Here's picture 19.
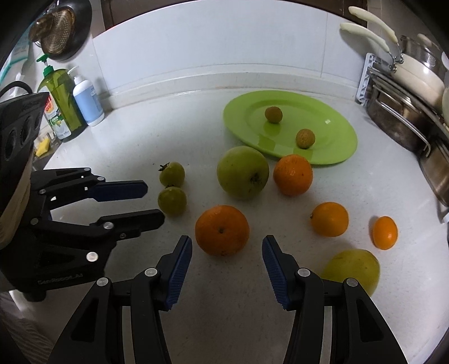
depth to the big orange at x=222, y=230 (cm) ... 12.0
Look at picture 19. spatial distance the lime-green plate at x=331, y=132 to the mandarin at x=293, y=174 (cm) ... 15.8
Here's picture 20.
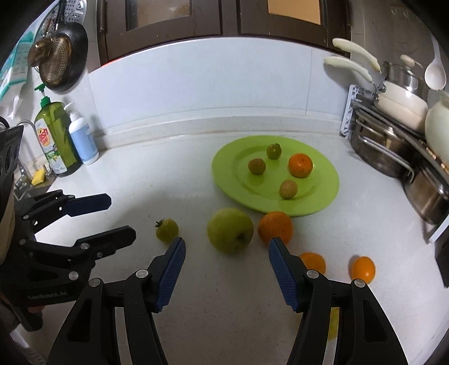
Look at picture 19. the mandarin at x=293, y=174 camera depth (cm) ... 15.2
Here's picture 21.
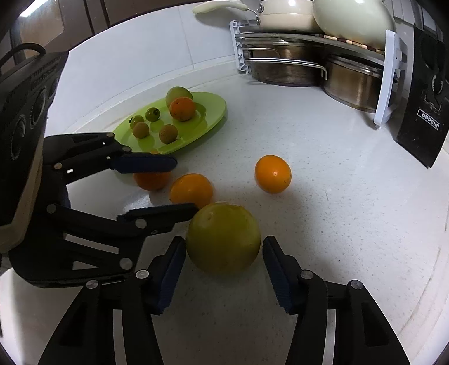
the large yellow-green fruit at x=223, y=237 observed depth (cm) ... 9.2
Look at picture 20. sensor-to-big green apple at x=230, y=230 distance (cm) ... 16.6
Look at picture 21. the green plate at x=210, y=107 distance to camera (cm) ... 28.0
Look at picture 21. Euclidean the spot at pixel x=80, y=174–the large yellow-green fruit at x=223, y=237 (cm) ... 11.5
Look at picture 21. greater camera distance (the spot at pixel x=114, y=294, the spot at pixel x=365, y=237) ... spot at pixel x=365, y=237
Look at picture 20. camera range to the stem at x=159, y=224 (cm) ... 19.4
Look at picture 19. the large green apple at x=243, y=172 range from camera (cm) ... 14.5
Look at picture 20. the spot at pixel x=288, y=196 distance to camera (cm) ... 23.1
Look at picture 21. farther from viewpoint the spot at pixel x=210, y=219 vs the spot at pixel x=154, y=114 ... spot at pixel x=154, y=114
